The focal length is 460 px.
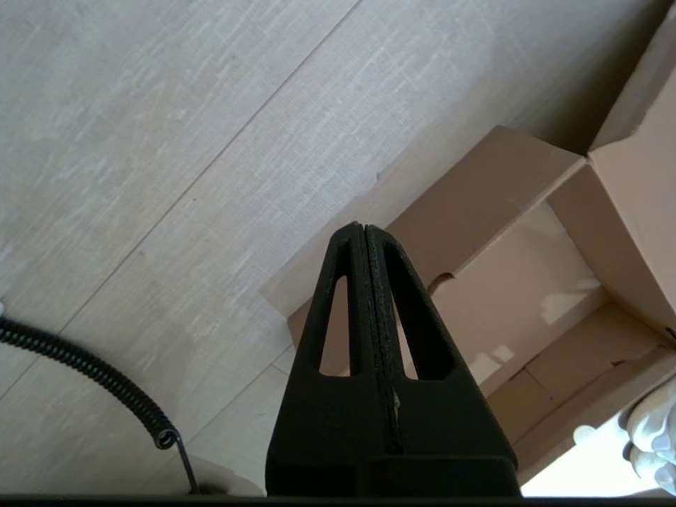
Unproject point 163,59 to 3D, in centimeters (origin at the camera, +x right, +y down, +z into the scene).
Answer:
(-14.0, -15.5, 36.0)

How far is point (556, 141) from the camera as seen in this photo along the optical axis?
0.47 metres

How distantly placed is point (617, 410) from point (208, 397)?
1.491ft

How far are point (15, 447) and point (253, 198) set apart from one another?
1.274 ft

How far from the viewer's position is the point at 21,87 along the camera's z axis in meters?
0.34

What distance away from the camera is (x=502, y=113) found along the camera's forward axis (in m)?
0.45

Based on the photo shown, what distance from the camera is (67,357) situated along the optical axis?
428 millimetres

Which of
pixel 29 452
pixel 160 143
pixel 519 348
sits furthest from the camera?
pixel 519 348

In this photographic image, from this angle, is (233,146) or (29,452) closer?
(233,146)

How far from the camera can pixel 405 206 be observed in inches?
18.34

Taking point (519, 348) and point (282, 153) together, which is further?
point (519, 348)

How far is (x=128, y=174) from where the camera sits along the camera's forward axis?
15.43 inches

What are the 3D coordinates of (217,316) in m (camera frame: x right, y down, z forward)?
(-0.126, 0.066, 0.474)

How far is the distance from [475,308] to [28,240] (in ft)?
1.54

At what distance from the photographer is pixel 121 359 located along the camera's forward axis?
0.47 m

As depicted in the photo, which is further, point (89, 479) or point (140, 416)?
point (89, 479)

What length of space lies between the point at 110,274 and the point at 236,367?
0.558 feet

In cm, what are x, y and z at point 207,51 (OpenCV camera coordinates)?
(-10.5, -16.2, 36.4)

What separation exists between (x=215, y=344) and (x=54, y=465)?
0.24 metres

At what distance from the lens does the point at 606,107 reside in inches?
18.42

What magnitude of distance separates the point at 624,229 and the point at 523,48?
0.18 m

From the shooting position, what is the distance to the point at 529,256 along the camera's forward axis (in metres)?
0.53

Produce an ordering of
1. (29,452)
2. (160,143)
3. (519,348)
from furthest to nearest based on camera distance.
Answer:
(519,348) > (29,452) > (160,143)
